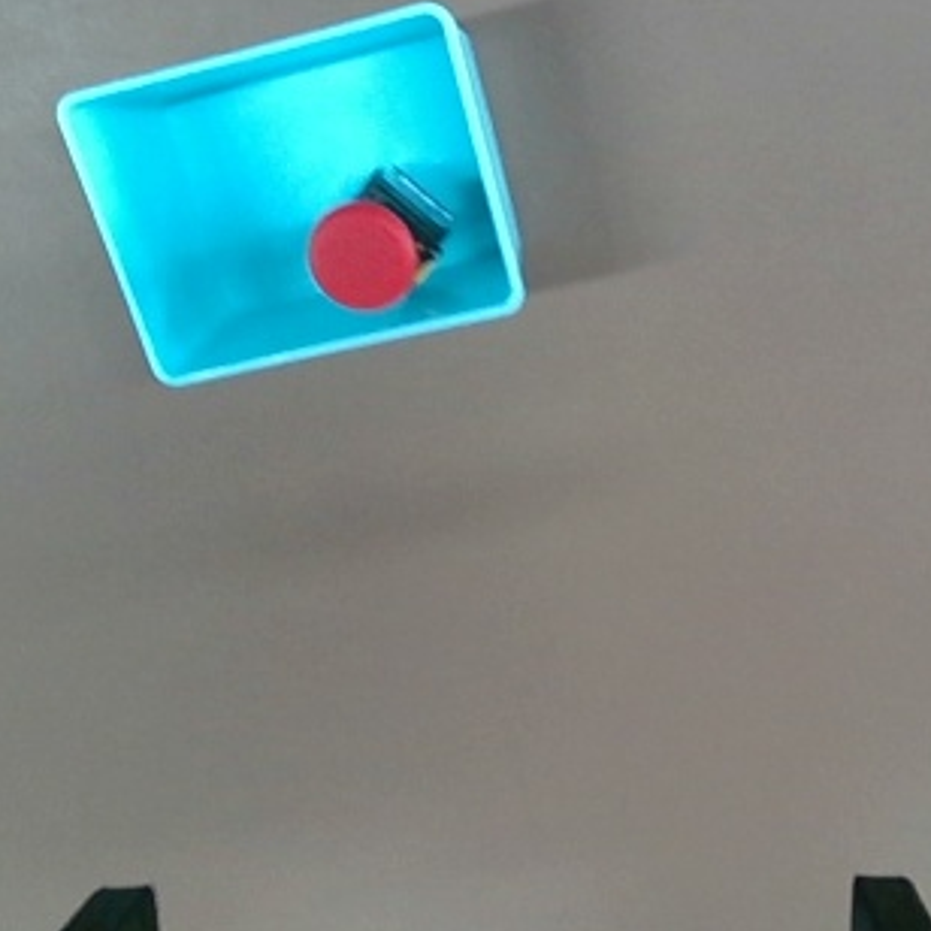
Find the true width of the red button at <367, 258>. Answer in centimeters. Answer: Just about 3.9 centimeters.
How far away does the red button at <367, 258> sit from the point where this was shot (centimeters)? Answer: 41.3 centimeters, roughly.
